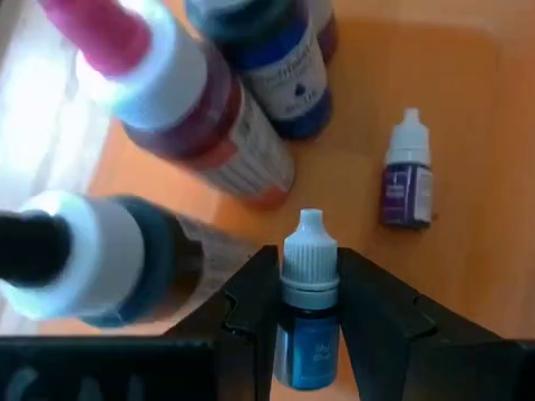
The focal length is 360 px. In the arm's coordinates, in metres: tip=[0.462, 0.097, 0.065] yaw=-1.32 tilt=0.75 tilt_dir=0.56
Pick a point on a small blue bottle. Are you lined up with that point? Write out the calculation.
Small blue bottle: at (309, 300)
Where the gripper would land, going straight down: (314, 266)
Offset right in the image ≈ 0.002 m
Offset up in the image ≈ -0.012 m
Image right, in the arm's axes = (cos(yaw), sin(yaw)) = (cos(-1.32), sin(-1.32)) = (0.248, -0.969)
Image up, in the arm's axes = (-sin(yaw), cos(yaw)) = (0.969, 0.248)
Move = offset right · image right + offset up · image up = 0.002 · (0.248, -0.969) + (-0.012) · (0.969, 0.248) = (-0.011, -0.005) m
New position = tip + move = (0.462, 0.097) + (-0.011, -0.005) = (0.451, 0.092) m
Length of the move = √((-0.011)² + (-0.005)²) = 0.012 m
Lined up (within 0.02 m)? 0.012 < 0.02, so yes
